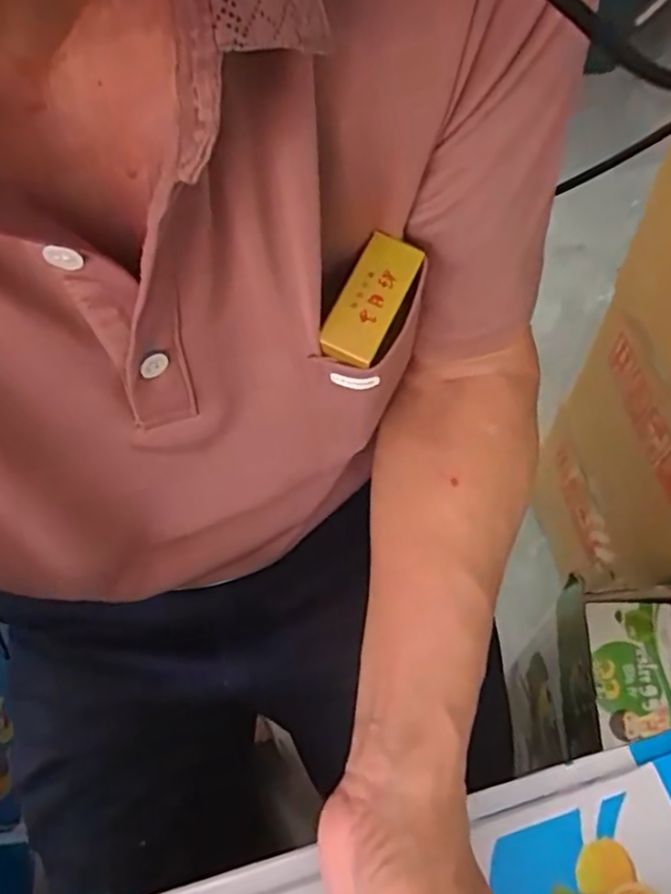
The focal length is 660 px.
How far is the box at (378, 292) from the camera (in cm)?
26.0
